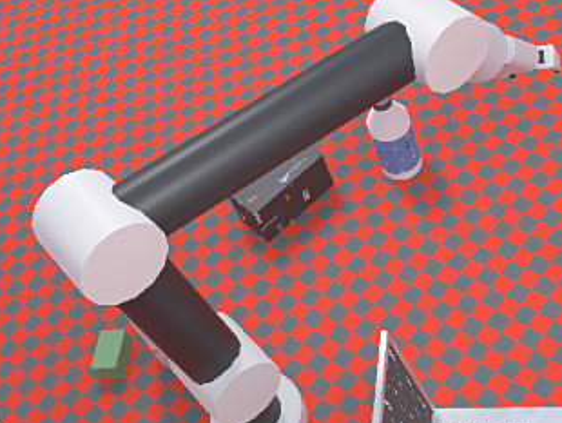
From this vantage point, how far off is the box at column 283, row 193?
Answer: approximately 1.55 m
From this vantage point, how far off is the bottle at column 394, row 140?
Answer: approximately 1.52 m
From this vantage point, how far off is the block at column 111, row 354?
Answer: approximately 1.51 m
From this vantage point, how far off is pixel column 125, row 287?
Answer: approximately 1.05 m
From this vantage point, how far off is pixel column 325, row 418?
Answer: approximately 1.40 m
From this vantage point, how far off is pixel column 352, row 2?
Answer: approximately 1.85 m
